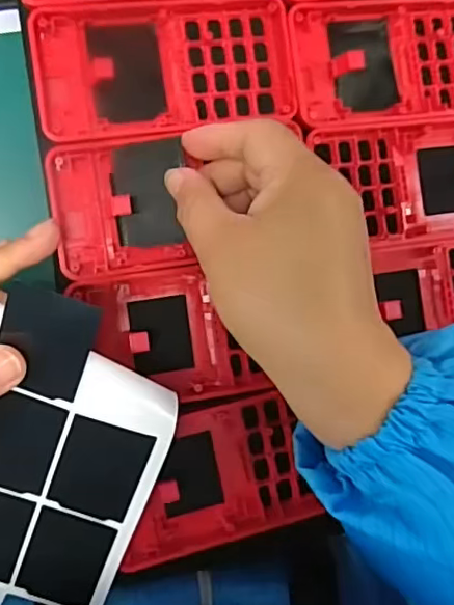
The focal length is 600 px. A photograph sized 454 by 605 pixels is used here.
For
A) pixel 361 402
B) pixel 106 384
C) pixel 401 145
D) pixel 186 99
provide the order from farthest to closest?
pixel 401 145, pixel 186 99, pixel 106 384, pixel 361 402

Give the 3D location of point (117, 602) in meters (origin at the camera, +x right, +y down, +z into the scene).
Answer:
(-0.051, 0.139, 0.287)

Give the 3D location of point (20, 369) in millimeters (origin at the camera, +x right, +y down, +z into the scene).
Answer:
(-77, 25, 220)

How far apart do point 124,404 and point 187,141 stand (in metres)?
0.116

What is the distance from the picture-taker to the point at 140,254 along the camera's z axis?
0.914 feet

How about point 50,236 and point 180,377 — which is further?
point 180,377

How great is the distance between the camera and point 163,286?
0.287m

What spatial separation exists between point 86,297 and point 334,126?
148 mm

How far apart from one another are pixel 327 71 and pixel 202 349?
154 mm

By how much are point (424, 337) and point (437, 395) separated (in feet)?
0.154

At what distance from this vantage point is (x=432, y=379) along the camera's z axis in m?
0.220

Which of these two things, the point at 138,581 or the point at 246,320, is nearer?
the point at 246,320

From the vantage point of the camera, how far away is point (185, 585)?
0.294 m

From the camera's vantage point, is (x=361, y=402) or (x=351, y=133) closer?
(x=361, y=402)

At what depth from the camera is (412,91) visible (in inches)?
12.31

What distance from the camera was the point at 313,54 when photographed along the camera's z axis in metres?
0.297

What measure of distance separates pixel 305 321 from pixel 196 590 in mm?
155

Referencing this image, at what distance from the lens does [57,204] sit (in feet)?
0.865

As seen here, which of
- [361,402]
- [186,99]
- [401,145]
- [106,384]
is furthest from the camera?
[401,145]

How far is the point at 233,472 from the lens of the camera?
29.5cm

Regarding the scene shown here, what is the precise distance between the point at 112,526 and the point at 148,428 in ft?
0.170

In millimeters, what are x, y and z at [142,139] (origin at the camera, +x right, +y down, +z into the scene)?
(-40, -77, 276)

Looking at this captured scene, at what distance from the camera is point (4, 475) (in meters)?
0.251
